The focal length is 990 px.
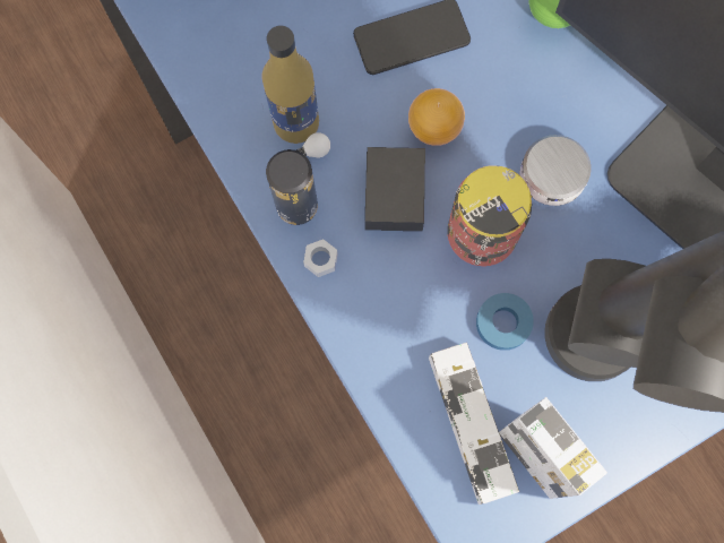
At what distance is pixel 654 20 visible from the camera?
106.8 cm

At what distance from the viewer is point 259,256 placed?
211.9 centimetres

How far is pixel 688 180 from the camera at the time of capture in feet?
4.112

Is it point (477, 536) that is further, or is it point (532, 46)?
point (532, 46)

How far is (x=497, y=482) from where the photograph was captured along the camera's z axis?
1140mm

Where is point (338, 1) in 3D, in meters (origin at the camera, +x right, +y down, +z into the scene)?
(-0.031, -0.363, 1.330)

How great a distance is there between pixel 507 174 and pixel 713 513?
1.172m

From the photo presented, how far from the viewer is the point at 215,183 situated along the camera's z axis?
216.0 centimetres

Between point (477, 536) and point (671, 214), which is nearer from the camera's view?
point (477, 536)

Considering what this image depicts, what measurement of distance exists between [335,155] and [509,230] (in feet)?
0.923

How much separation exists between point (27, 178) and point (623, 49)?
996 mm

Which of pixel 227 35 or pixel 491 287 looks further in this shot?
pixel 227 35

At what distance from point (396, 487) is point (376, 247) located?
886 mm

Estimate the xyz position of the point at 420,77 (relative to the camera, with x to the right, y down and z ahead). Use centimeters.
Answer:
(7.7, -25.5, 130.2)

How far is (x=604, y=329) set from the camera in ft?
3.426

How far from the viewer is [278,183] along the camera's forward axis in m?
1.127

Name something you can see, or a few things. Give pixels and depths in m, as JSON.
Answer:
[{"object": "box", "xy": [552, 451], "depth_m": 1.012}, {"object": "nut", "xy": [315, 249], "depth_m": 1.230}, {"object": "bottle", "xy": [290, 88], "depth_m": 1.134}]

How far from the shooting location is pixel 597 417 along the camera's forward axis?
119.2cm
